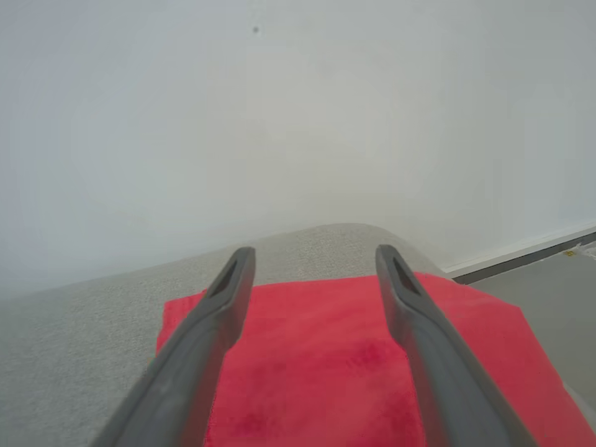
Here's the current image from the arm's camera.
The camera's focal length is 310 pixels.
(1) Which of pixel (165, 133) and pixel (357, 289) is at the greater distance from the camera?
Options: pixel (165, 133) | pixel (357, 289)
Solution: pixel (165, 133)
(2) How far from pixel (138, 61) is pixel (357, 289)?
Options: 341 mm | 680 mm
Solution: 341 mm
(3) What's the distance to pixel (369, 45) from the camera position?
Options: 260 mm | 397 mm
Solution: 397 mm
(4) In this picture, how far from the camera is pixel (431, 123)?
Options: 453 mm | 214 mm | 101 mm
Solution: 453 mm
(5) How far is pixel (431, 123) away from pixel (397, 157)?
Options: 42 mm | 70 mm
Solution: 70 mm
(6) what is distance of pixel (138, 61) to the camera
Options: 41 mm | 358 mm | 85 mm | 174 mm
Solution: 358 mm
